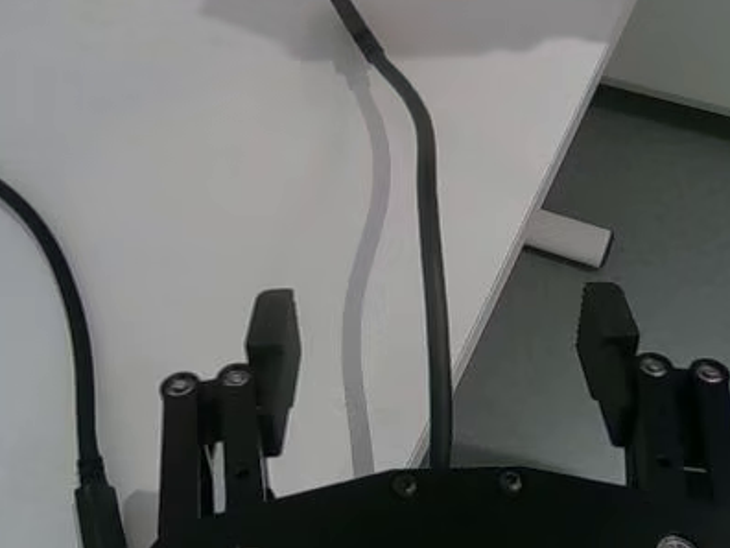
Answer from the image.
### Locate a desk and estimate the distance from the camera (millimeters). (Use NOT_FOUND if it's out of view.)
column 52, row 47, 281mm

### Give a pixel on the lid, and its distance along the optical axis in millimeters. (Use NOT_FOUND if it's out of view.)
NOT_FOUND

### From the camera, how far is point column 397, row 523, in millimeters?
107mm

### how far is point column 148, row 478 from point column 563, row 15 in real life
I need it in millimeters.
204mm

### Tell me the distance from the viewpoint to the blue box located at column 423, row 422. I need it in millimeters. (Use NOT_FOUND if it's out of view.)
NOT_FOUND

